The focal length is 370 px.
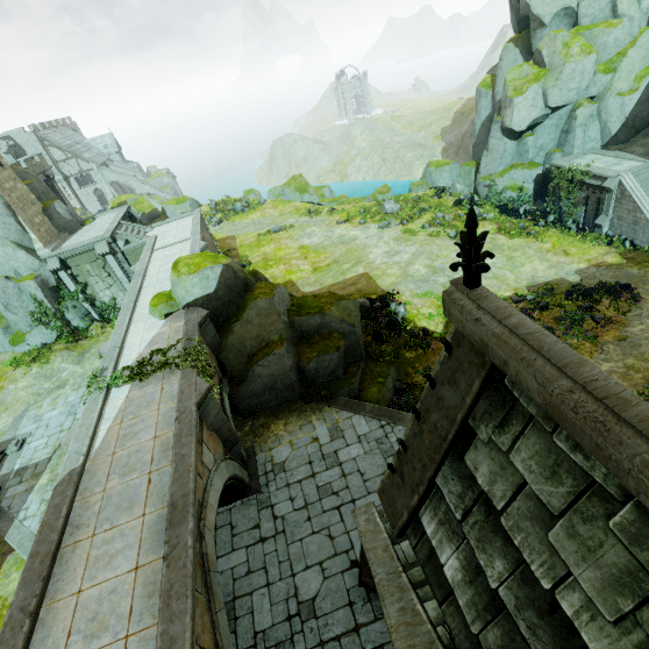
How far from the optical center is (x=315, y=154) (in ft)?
246

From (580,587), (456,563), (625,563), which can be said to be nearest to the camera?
(625,563)

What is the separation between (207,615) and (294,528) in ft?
17.6

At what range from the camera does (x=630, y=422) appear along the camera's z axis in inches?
98.1

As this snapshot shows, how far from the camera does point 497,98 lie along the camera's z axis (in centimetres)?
3281

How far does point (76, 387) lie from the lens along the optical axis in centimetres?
2376

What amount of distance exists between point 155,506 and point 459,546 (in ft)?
27.0

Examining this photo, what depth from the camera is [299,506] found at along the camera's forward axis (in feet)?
44.9

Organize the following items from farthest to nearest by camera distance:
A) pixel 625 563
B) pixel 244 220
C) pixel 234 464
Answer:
pixel 244 220
pixel 234 464
pixel 625 563

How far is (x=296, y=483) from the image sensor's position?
1450 centimetres

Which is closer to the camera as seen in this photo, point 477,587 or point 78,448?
point 477,587

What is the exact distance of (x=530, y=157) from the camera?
2987 cm

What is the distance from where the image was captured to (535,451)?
3413 millimetres

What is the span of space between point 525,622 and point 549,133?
34.1 meters

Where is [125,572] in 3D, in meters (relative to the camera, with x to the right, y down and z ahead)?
(-4.49, 5.59, 8.36)

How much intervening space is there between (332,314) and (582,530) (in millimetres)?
15233

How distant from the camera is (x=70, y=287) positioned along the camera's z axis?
91.9 ft

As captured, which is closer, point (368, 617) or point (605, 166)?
point (368, 617)

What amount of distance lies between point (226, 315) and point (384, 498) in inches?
549

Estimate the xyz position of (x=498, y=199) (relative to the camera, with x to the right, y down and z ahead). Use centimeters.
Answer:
(1462, -1049, 3121)

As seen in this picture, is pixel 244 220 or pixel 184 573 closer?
pixel 184 573

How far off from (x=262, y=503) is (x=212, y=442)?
3.54 metres

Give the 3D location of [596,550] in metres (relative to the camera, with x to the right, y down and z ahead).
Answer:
(2.12, 1.77, 2.85)
